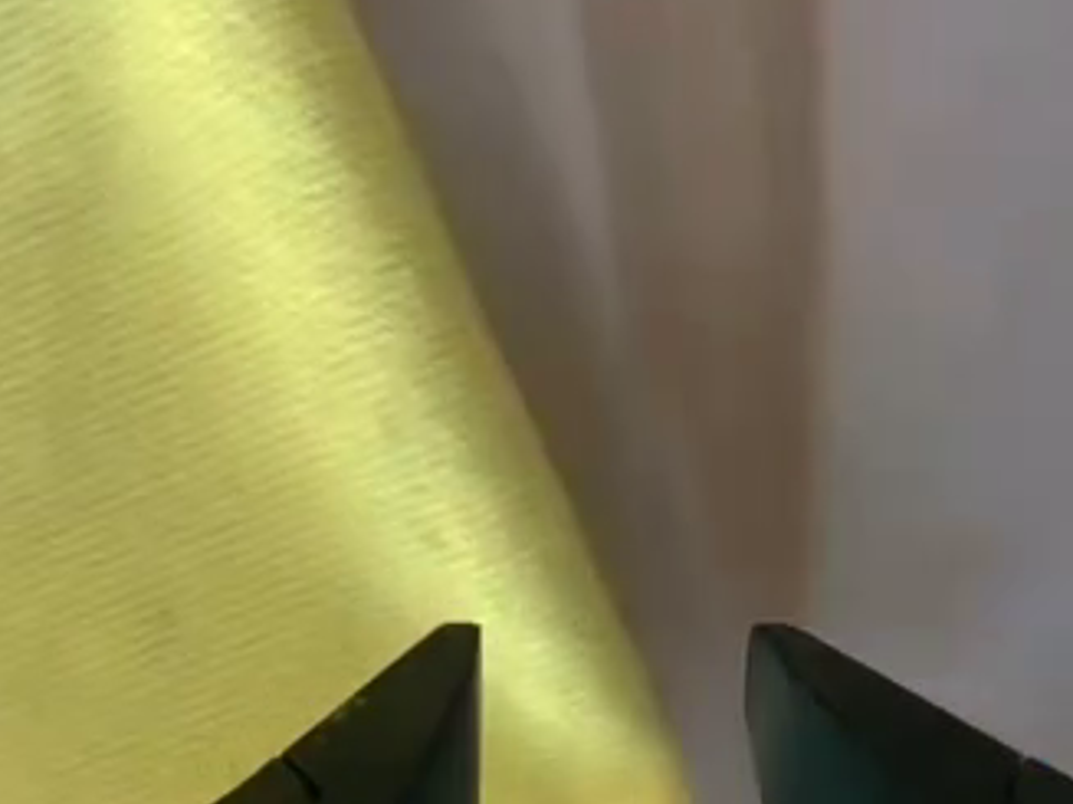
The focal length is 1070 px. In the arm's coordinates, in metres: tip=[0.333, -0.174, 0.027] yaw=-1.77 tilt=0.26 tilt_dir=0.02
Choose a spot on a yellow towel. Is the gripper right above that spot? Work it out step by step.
Yellow towel: at (11, 451)
Where the gripper would land: (622, 608)
Offset right in the picture: about -0.081 m
Offset up in the picture: about 0.021 m
Picture right, in the arm's axes = (cos(yaw), sin(yaw)) = (cos(-1.77), sin(-1.77)) = (-0.198, -0.980)
Picture up, in the arm's axes = (-sin(yaw), cos(yaw)) = (0.980, -0.198)
Move = offset right * picture right + offset up * picture up = -0.081 * (-0.198, -0.980) + 0.021 * (0.980, -0.198) = (0.037, 0.075) m
Target = tip + move = (0.333, -0.174) + (0.037, 0.075) = (0.370, -0.099) m
Length of the move = sqrt(0.037^2 + 0.075^2) = 0.084 m
Lined up (within 0.02 m)? 0.084 >= 0.02, so no
